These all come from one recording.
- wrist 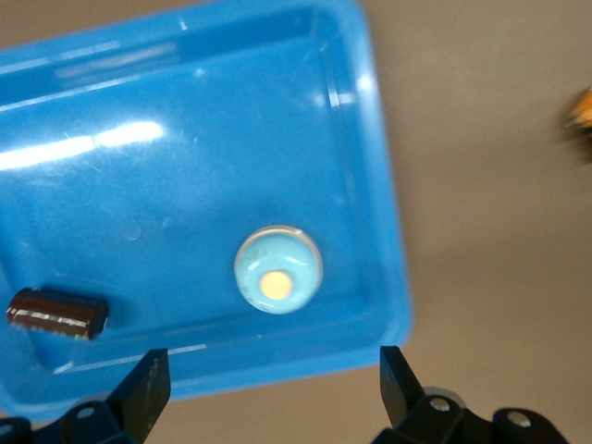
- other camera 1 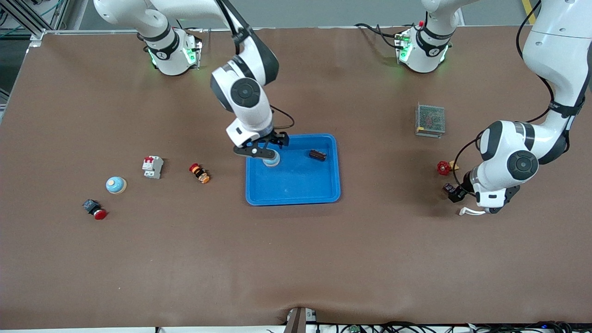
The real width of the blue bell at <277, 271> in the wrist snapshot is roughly 62 mm.
